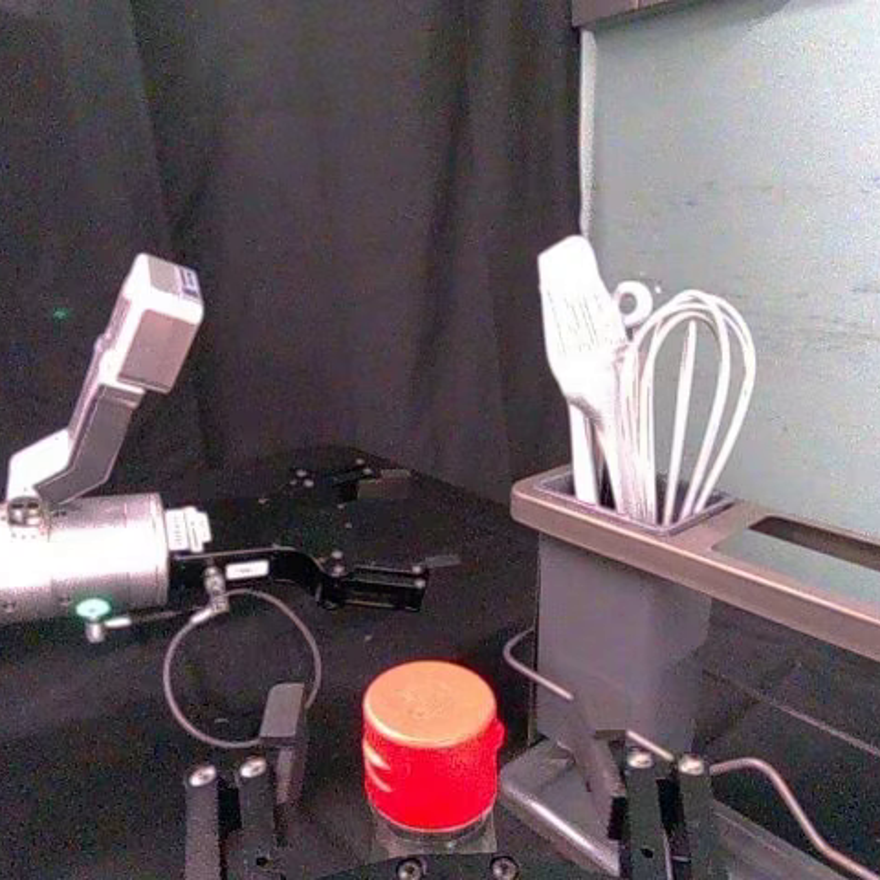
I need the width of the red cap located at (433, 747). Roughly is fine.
roughly 0.03m
